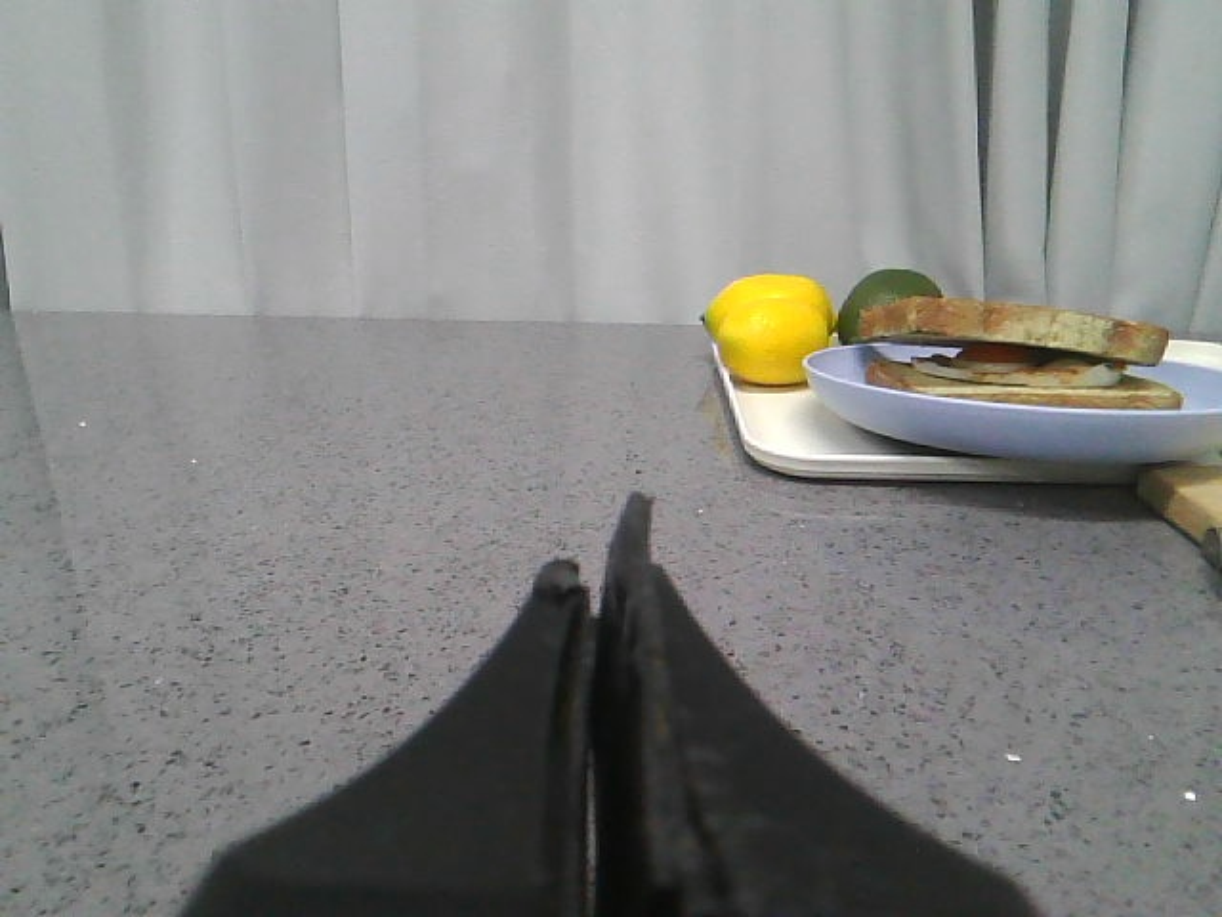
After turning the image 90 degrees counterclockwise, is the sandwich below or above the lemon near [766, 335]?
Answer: Above
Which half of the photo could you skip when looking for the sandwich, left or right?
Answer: Left
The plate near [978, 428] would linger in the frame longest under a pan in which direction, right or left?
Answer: Right
